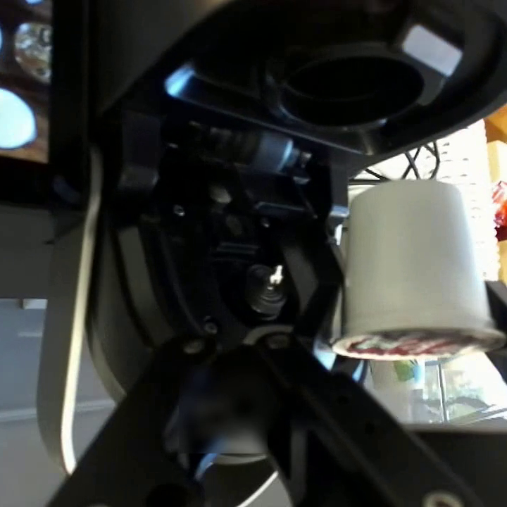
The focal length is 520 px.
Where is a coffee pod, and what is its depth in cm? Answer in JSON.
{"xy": [417, 317], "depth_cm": 13.3}
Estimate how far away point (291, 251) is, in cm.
20.4
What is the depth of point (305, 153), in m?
0.22
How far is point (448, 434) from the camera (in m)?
0.09
